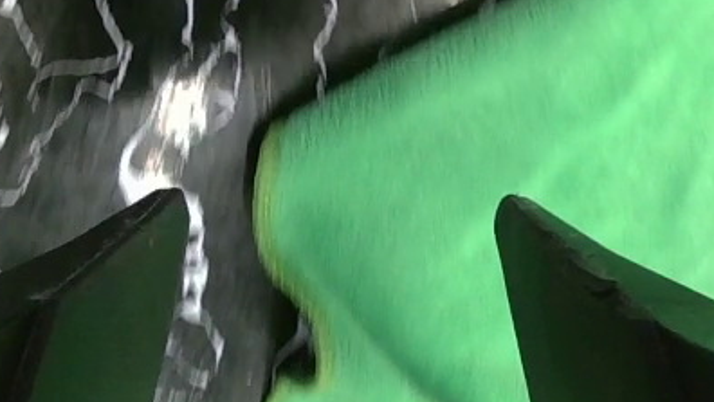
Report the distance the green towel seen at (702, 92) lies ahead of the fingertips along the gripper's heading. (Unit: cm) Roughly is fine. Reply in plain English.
Counting only the direction the gripper points, the green towel seen at (702, 92) is ahead of the jaw tips by 8 cm.
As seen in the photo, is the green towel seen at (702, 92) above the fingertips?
Yes.
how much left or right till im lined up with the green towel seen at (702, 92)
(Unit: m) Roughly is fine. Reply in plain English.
Seen from the wrist camera, the green towel seen at (702, 92) is offset from the fingertips by 0.12 m right.
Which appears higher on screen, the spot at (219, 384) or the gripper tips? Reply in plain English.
In the picture, the gripper tips appear higher than the spot at (219, 384).
